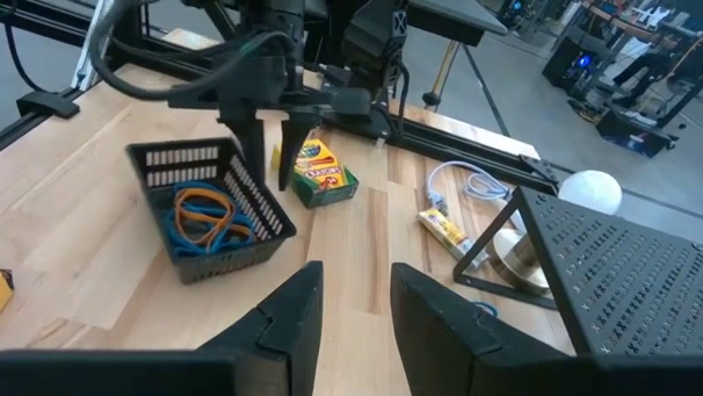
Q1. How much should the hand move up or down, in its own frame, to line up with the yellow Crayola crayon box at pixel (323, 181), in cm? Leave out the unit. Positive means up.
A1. -7.2

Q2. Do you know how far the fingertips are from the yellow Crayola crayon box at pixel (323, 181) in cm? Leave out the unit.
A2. 35.2

